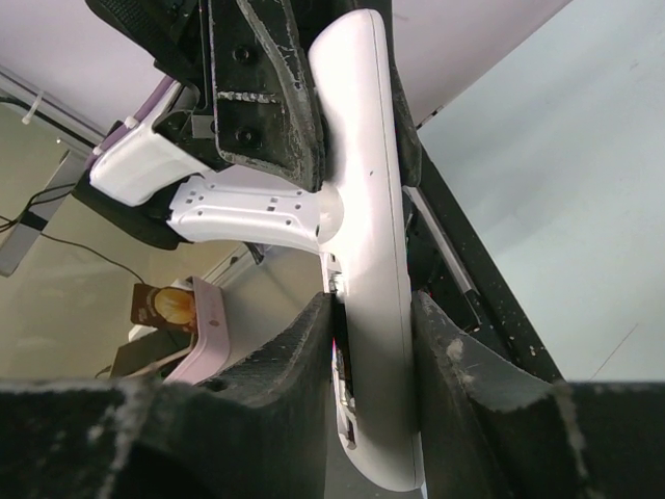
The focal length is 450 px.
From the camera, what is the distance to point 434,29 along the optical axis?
0.640 meters

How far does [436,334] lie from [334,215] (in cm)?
5.1

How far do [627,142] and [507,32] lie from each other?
0.309 meters

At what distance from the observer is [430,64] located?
0.676m

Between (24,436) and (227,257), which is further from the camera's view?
(227,257)

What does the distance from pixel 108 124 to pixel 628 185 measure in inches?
25.71

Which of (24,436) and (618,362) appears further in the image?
(618,362)

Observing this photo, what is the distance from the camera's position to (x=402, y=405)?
0.421 feet

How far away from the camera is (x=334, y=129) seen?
129 millimetres

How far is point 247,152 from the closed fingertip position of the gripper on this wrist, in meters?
0.076

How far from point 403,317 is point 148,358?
2.280 ft

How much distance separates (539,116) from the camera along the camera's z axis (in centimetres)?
51.2

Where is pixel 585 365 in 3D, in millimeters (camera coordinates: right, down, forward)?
(209, 96, 349)

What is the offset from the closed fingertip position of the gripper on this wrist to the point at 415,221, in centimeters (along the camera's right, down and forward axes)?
(9.0, -5.2, 40.5)

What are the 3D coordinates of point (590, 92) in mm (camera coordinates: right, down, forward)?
(292, -178, 476)

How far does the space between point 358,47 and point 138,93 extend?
594 mm

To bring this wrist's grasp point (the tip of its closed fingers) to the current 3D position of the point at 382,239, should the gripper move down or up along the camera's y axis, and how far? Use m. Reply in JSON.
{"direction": "up", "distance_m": 0.021}

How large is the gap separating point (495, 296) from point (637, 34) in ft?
1.114

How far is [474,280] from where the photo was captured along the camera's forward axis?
47.4 cm

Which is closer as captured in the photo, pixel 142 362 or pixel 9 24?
pixel 9 24

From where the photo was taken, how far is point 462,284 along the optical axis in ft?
1.551

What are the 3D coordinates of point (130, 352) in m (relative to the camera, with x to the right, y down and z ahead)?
(-0.328, 0.169, 0.760)

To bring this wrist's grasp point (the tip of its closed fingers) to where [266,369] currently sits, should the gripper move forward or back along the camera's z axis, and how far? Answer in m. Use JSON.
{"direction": "back", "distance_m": 0.065}

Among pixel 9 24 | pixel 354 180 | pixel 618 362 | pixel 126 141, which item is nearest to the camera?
pixel 354 180

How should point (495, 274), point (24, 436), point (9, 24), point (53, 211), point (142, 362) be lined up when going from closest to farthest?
point (24, 436) < point (495, 274) < point (9, 24) < point (53, 211) < point (142, 362)

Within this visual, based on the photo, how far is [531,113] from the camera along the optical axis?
52.5cm

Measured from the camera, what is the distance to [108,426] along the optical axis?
0.034m
